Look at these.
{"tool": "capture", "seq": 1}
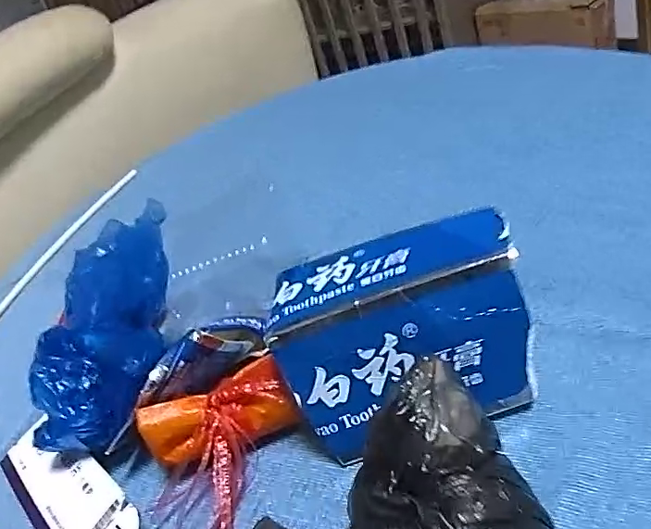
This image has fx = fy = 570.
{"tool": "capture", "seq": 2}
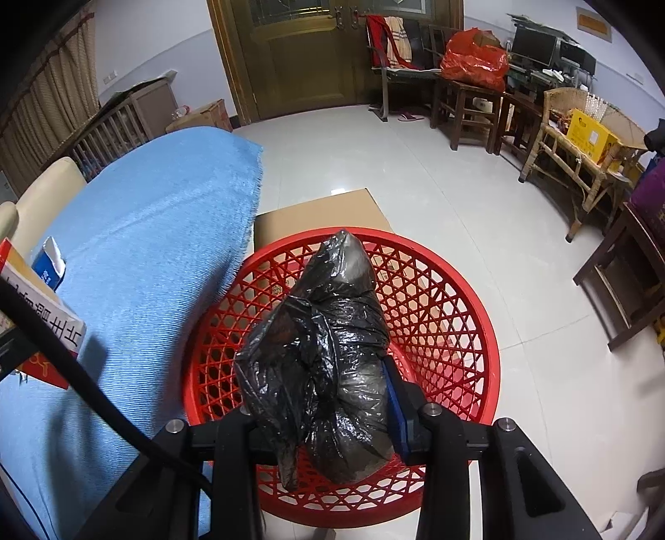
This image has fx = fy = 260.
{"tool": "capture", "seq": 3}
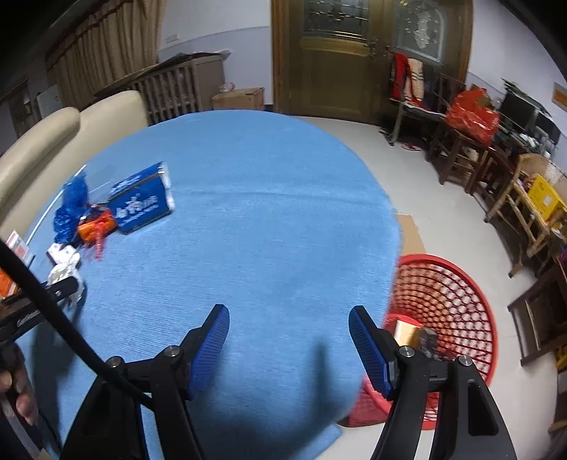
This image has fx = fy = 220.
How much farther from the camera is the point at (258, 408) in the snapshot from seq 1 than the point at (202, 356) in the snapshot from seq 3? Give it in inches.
5.1 inches

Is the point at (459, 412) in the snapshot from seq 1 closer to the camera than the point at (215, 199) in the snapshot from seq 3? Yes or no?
yes

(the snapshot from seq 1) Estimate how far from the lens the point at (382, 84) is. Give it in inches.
22.1 inches

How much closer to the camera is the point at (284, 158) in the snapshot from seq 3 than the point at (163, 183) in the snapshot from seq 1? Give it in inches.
8.6 inches

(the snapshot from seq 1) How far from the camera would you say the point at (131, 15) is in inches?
28.1 inches

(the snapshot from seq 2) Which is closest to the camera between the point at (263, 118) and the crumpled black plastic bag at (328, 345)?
the crumpled black plastic bag at (328, 345)

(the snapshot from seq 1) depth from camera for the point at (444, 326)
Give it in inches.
6.9 inches

